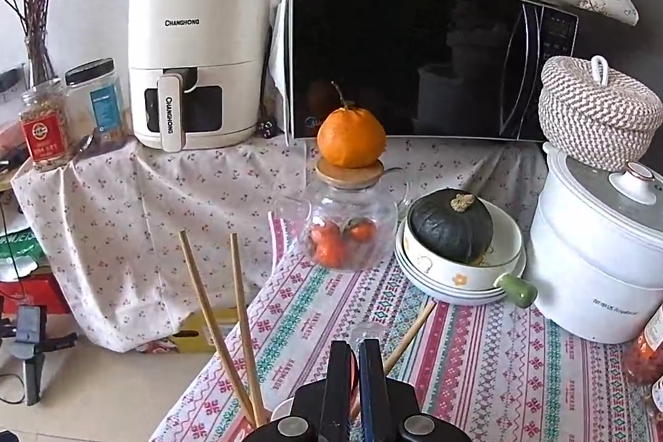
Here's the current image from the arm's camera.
width of the green squash at [452, 223] in scene (mm): 104
depth reading for the green squash at [452, 223] (mm): 423
true distance the white pot at [613, 239] to the green squash at [452, 223] (mm): 183
